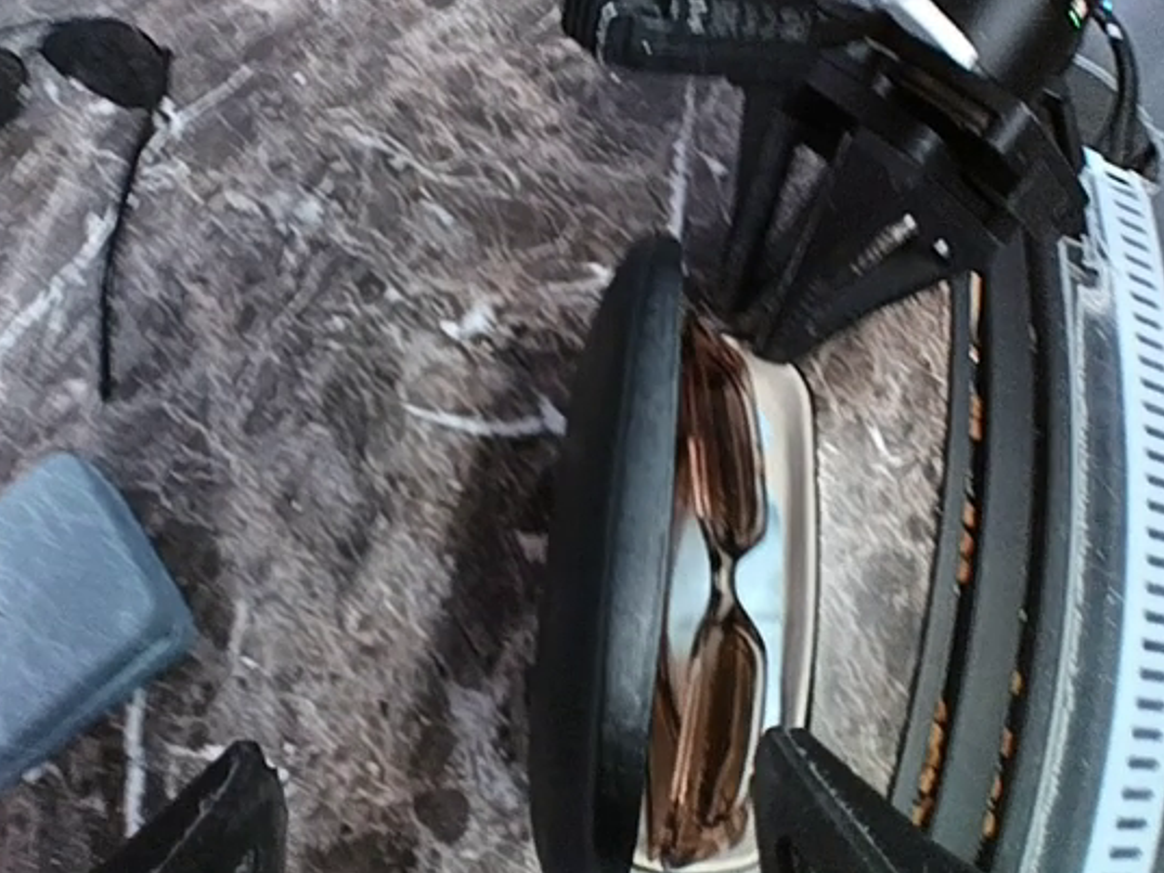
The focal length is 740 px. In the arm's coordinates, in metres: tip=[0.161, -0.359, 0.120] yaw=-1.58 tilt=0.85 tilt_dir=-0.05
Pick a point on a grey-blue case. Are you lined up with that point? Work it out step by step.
Grey-blue case: pixel (42, 618)
Where the gripper would land if it went straight down: (506, 740)
Gap right in the image ~ -0.131 m
Gap up in the image ~ 0.025 m
Image right, in the arm's axes = (cos(yaw), sin(yaw)) = (cos(-1.58), sin(-1.58)) = (-0.009, -1.000)
Image up, in the arm's axes = (-sin(yaw), cos(yaw)) = (1.000, -0.009)
Move = gap right * image right + gap up * image up = -0.131 * (-0.009, -1.000) + 0.025 * (1.000, -0.009) = (0.026, 0.131) m
Goal = tip + move = (0.161, -0.359) + (0.026, 0.131) = (0.187, -0.228) m
Distance to move = sqrt(0.026**2 + 0.131**2) = 0.134 m
Lined up (within 0.02 m)? 0.134 >= 0.02, so no
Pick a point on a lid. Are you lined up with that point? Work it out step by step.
Lid: pixel (616, 477)
Where the gripper would land if it went straight down: (506, 740)
Gap right in the image ~ 0.023 m
Gap up in the image ~ 0.058 m
Image right, in the arm's axes = (cos(yaw), sin(yaw)) = (cos(-1.58), sin(-1.58)) = (-0.009, -1.000)
Image up, in the arm's axes = (-sin(yaw), cos(yaw)) = (1.000, -0.009)
Move = gap right * image right + gap up * image up = 0.023 * (-0.009, -1.000) + 0.058 * (1.000, -0.009) = (0.058, -0.024) m
Goal = tip + move = (0.161, -0.359) + (0.058, -0.024) = (0.219, -0.383) m
Distance to move = sqrt(0.058**2 + (-0.024)**2) = 0.063 m
Lined up (within 0.02 m)? 0.063 >= 0.02, so no
